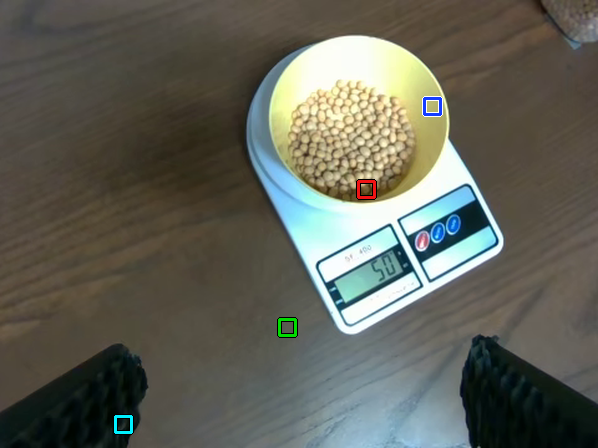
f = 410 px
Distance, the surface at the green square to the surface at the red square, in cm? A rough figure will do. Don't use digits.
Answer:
twelve centimetres
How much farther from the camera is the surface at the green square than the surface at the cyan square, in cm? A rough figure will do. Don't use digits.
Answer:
twenty-three centimetres
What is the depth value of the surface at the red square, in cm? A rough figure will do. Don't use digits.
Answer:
twenty-nine centimetres
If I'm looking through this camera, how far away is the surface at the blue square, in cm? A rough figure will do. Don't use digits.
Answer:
twenty-eight centimetres
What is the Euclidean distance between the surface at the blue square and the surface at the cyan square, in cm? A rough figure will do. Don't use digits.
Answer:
twenty-six centimetres
